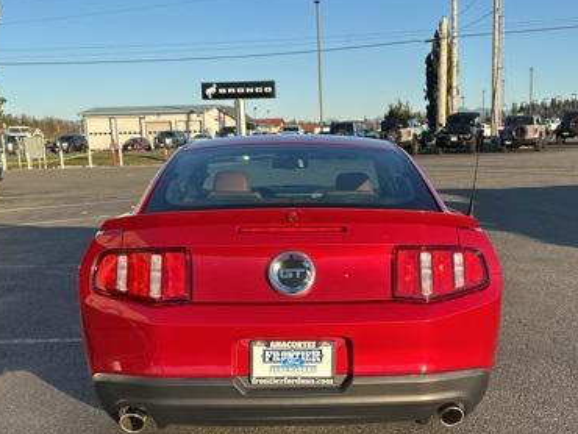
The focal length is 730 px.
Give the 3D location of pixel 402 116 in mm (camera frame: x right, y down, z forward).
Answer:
(11604, -10250, 75371)

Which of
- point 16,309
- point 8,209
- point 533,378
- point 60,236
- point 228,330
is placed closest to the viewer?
point 228,330

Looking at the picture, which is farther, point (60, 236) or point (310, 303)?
point (60, 236)

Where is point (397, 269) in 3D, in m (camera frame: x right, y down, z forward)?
(0.45, 0.22, 2.99)

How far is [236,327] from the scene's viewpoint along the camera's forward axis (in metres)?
2.88

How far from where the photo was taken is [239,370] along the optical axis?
2.91 metres

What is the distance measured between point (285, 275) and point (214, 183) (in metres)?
1.06

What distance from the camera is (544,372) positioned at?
457 centimetres

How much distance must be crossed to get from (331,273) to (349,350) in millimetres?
317

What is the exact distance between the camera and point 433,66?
49.6 metres

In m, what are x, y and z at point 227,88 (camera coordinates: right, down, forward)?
(-3.11, -6.47, 37.47)

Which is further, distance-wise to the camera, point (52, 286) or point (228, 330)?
point (52, 286)

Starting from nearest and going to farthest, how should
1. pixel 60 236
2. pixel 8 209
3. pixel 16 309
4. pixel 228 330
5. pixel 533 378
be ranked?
pixel 228 330 → pixel 533 378 → pixel 16 309 → pixel 60 236 → pixel 8 209

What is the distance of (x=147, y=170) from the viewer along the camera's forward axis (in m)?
31.8

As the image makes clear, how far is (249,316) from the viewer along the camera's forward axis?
290cm

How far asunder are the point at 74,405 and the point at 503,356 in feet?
9.16

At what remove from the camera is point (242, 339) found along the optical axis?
2889 millimetres

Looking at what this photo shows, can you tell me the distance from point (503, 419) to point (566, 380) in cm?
81

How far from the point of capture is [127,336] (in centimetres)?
299

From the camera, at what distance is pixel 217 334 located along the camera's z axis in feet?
9.46

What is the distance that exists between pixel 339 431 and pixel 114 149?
142 feet

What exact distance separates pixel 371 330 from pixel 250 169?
162 cm

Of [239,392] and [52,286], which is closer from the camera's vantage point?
[239,392]
